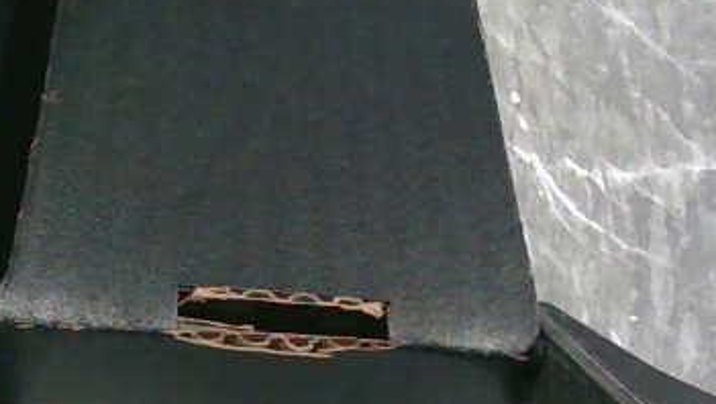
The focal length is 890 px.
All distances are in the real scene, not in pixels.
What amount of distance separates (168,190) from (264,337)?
0.026 m

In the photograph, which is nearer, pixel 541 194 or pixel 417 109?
pixel 417 109

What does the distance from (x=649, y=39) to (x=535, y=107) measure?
6.9cm

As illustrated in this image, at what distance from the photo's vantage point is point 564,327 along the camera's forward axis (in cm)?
12.8

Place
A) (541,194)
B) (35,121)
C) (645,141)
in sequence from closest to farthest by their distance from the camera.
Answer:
(35,121) → (541,194) → (645,141)

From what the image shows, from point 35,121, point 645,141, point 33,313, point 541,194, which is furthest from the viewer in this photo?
point 645,141

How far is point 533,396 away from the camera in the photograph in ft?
0.433

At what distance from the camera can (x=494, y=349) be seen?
125 millimetres

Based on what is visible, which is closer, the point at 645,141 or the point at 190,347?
the point at 190,347

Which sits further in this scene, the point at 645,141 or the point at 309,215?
the point at 645,141

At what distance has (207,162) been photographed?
0.130 metres

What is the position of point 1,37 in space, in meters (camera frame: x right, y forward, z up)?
(-0.059, 0.142, 0.027)

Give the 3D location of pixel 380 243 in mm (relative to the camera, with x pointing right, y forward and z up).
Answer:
(3, 129, -6)

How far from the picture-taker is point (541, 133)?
347 mm

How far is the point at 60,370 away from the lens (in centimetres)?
11.8

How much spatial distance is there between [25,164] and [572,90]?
0.872 ft

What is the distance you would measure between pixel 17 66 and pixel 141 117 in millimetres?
25

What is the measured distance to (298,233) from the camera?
127 mm

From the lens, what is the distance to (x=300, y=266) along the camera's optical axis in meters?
0.124

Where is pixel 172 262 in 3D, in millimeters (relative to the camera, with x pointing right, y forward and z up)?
(-25, 119, -8)

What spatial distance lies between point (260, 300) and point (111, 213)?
2.4 centimetres

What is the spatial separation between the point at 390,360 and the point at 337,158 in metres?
0.032

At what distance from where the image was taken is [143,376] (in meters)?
0.121
